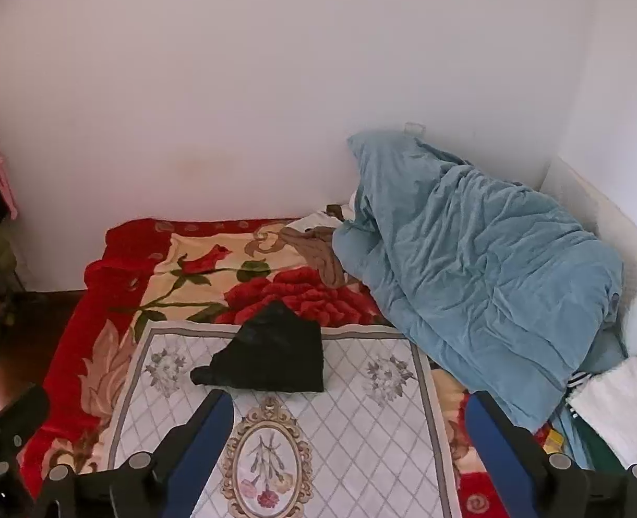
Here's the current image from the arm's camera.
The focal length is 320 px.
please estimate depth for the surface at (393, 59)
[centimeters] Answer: 97.7 centimeters.
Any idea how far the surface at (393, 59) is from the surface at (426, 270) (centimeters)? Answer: 77.5 centimeters.
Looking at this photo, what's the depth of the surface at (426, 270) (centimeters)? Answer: 88.6 centimeters.
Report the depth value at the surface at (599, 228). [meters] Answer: 0.884 meters.
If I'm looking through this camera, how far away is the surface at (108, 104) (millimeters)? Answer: 970 millimeters.
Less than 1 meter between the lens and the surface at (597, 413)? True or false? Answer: True.
